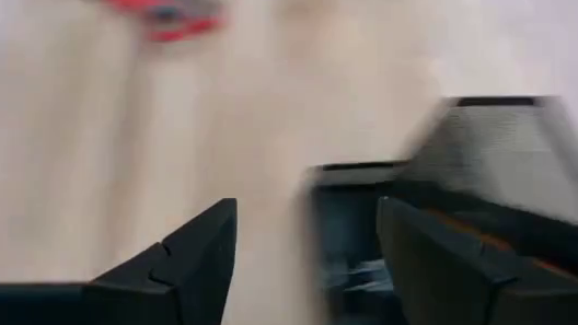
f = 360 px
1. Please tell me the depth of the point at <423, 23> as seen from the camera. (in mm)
It's about 344mm away.
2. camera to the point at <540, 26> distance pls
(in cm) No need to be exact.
It's 37cm away.
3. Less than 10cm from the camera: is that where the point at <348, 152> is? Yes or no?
no
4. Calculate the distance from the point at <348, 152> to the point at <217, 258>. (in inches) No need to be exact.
Around 7in, point to point.
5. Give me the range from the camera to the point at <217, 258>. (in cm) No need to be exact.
8cm.
